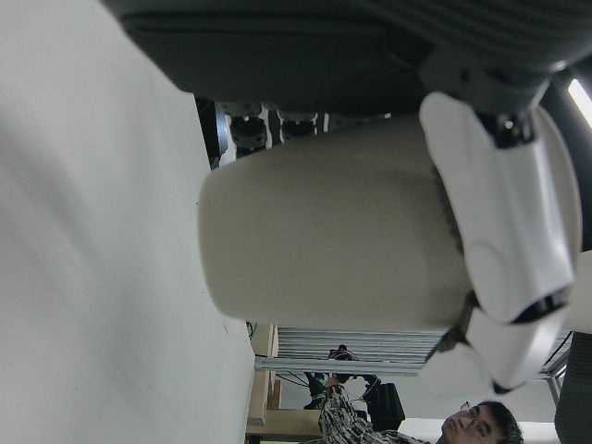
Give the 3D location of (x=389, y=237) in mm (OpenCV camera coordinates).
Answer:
(22, 4, 104)

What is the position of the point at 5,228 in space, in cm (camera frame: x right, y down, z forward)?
(-18.2, 0.6, 26.6)

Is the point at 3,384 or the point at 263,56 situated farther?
the point at 3,384

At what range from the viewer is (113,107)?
398mm

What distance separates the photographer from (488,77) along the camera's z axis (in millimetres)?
66

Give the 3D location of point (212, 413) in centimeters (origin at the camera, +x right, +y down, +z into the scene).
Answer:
(-16.2, 36.8, 81.1)

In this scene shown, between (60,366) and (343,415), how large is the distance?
1300 mm

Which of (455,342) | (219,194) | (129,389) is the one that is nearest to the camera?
(455,342)

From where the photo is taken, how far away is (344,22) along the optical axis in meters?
0.069

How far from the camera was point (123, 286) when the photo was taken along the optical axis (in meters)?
0.430

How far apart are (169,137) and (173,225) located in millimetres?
115

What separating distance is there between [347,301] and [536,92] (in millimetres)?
65

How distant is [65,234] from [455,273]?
0.314 meters

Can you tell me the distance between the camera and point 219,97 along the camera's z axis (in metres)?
0.094

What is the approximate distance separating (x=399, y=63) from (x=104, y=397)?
0.422m

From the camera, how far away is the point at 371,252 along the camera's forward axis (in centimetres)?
10.5

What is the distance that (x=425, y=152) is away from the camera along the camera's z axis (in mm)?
105

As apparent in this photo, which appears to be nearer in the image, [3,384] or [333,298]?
[333,298]

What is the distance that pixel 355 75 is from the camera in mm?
82

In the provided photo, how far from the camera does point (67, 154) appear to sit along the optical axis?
329mm

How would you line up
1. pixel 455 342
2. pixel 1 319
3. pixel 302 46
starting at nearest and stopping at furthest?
pixel 302 46, pixel 455 342, pixel 1 319

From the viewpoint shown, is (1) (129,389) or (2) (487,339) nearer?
(2) (487,339)

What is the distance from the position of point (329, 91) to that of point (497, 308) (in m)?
0.054
